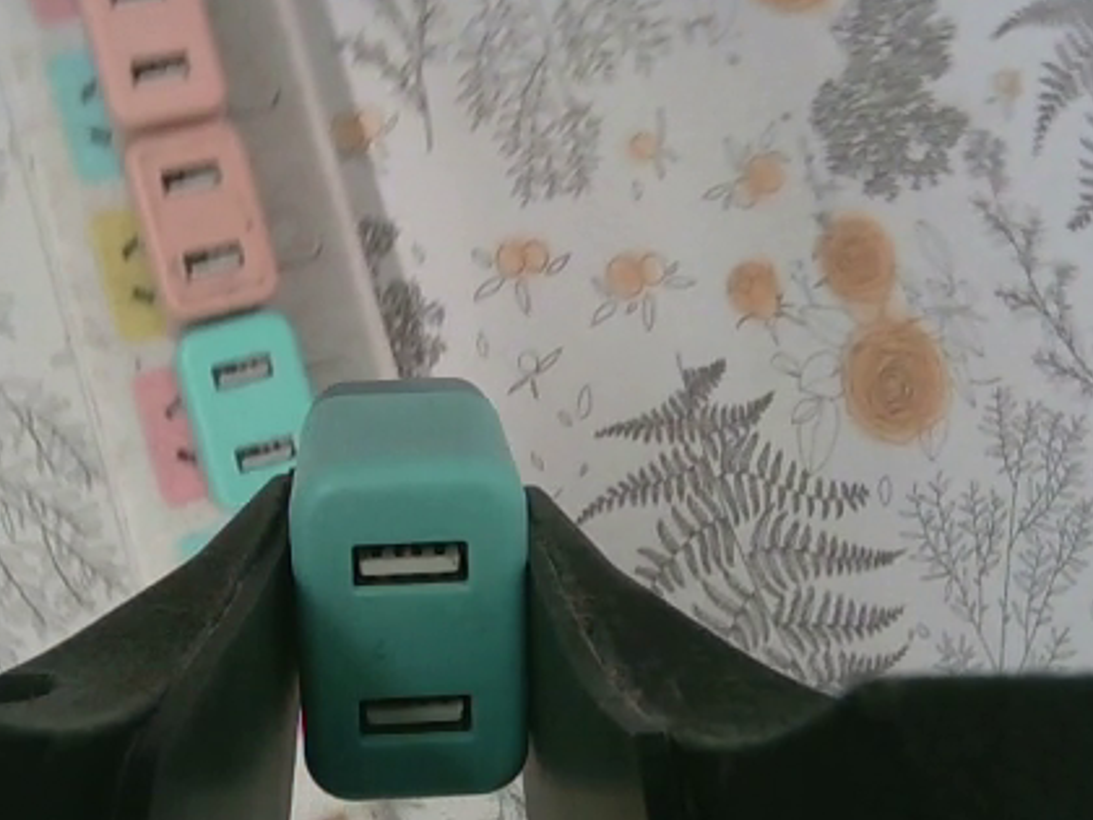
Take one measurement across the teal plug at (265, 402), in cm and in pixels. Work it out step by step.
Actual size ≈ 2.6 cm
Edges: (191, 424), (314, 389)
Size in the image = √((314 − 191)² + (424 − 389)²) = 128 px
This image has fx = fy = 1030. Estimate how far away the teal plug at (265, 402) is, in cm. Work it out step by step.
Depth = focal length × actual size ÷ size in the image = 1030 × 2.6 ÷ 128 = 20.9 cm
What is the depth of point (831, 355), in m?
0.33
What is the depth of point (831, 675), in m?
0.32
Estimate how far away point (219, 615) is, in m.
0.09
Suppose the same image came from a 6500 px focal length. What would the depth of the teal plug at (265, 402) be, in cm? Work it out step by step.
Depth = focal length × actual size ÷ size in the image = 6500 × 2.6 ÷ 128 = 132.0 cm
